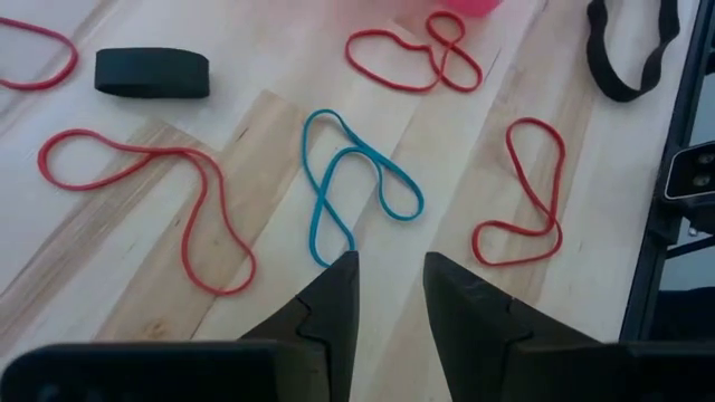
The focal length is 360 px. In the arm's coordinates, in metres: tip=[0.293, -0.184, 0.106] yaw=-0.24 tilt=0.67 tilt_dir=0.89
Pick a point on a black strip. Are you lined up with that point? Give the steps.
Black strip: at (137, 72)
Spot straight below the gripper: (323, 280)
Gap right in the image ≈ -0.103 m
Gap up in the image ≈ 0.104 m
Image right, in the arm's axes = (cos(yaw), sin(yaw)) = (cos(-0.24), sin(-0.24)) = (0.971, -0.238)
Image up, in the arm's axes = (-sin(yaw), cos(yaw)) = (0.238, 0.971)
Move = gap right × image right + gap up × image up = -0.103 × (0.971, -0.238) + 0.104 × (0.238, 0.971) = (-0.075, 0.125) m
Goal = tip + move = (0.293, -0.184) + (-0.075, 0.125) = (0.218, -0.059) m
Length of the move = √((-0.075)² + 0.125²) = 0.146 m
Lined up (within 0.02 m)? 0.146 ≥ 0.02, so no
